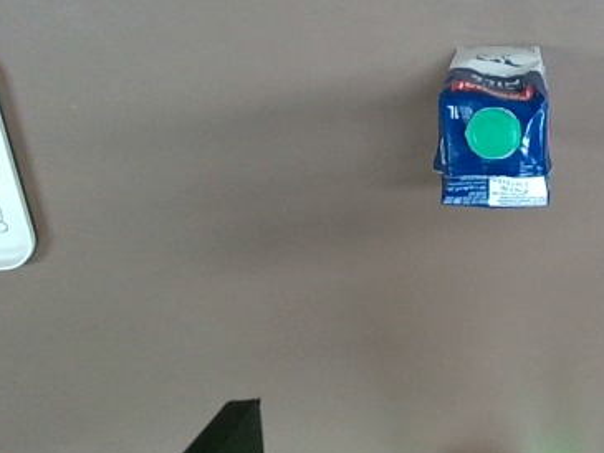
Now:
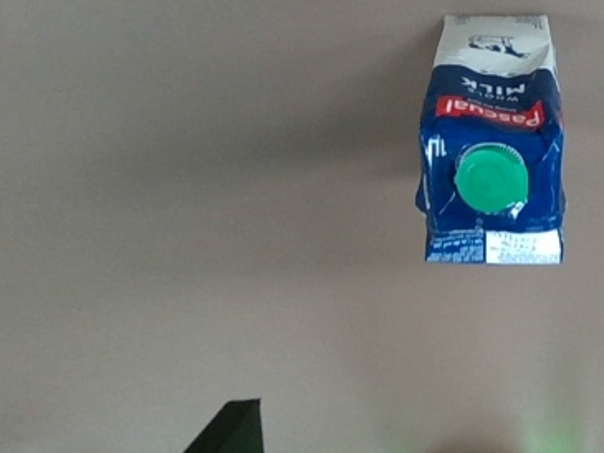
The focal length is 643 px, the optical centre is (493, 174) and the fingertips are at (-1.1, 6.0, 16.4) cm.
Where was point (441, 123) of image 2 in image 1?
[455, 95]
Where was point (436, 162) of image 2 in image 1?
[451, 123]
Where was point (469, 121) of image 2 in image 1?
[476, 94]
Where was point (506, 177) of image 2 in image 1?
[504, 130]
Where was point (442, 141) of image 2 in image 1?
[456, 107]
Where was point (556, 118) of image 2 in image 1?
[543, 94]
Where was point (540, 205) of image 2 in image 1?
[531, 154]
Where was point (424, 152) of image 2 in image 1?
[442, 118]
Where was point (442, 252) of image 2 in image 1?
[454, 195]
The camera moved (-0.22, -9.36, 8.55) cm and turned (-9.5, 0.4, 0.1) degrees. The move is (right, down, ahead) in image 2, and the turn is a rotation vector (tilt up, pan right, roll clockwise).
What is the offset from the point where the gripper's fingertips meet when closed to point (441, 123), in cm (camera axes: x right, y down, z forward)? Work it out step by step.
Same point in image 1: (455, 95)
Lens distortion: small
Without the rotation = (455, 95) rotated by (9.5, -0.4, -0.1) degrees = (449, -17)
Shift in y = -17 - 123 = -140 px
Pixels from centre = -17 - 174 = -191 px
Depth = (focal length * move down - pixels from centre * move ahead) / shift = (643 * (-9.36) - (-191) * 8.55) / (-140) = (-6018.48 - (-1633.05)) / (-140) = -4385.43 / (-140) = 31.3 cm
Right of the camera = (x - centre x) * depth / focal length = (441 - 493) * 31.3 / 643 = -2.5 cm
Down from the camera = (y - centre y) * depth / focal length = (123 - 174) * 31.3 / 643 = -2.5 cm
From the fingertips = (right, down, depth) - fingertips = (-2.5, -2.5, 31.3) - (-1.1, 6.0, 16.4) = (-1.4, -8.5, 14.9) cm
If I closed now, would that point be between the fingertips? no
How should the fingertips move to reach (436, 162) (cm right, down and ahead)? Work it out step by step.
Same point in image 1: (451, 123)
Lens distortion: small
Without the rotation = (451, 123) rotated by (9.5, -0.4, -0.1) degrees = (445, 13)
Shift in y = 13 - 162 = -149 px
Pixels from centre = 13 - 174 = -161 px
Depth = (focal length * move down - pixels from centre * move ahead) / shift = (643 * (-9.36) - (-161) * 8.55) / (-149) = (-6018.48 - (-1376.55)) / (-149) = -4641.93 / (-149) = 31.2 cm
Right of the camera = (x - centre x) * depth / focal length = (436 - 493) * 31.2 / 643 = -2.8 cm
Down from the camera = (y - centre y) * depth / focal length = (162 - 174) * 31.2 / 643 = -0.6 cm
From the fingertips = (right, down, depth) - fingertips = (-2.8, -0.6, 31.2) - (-1.1, 6.0, 16.4) = (-1.7, -6.6, 14.8) cm
If I closed now, would that point be between the fingertips? no
